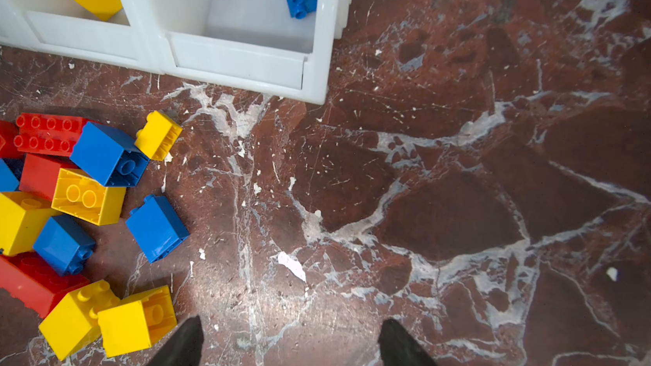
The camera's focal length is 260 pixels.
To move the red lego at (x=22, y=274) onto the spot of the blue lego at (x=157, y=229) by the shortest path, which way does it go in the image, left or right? Right
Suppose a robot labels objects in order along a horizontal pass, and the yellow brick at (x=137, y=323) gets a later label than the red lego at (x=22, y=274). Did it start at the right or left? Left
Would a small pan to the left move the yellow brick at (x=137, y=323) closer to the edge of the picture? No
